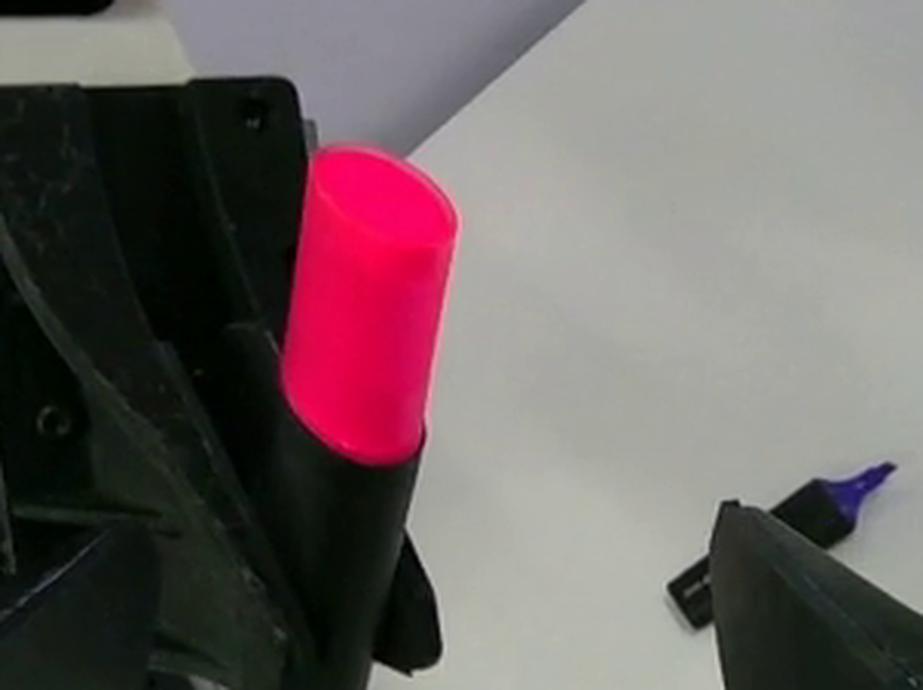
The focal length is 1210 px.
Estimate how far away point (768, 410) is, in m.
0.51
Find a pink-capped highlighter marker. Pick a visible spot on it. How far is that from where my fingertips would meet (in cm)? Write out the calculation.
Where the fingertips would meet: at (430, 538), depth ≈ 14.9 cm
Pink-capped highlighter marker: at (377, 236), depth ≈ 13.9 cm
Forward = object depth − fingertip depth = 13.9 − 14.9 = -1.0 cm
Right of the fingertips ≈ -0.6 cm
Down from the fingertips ≈ -3.6 cm
Straight-line distance = √(forward² + right² + down²) = √((-1.0)² + (-0.6)² + (-3.6)²) = 3.8 cm
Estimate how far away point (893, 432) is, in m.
0.48
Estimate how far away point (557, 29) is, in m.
0.75
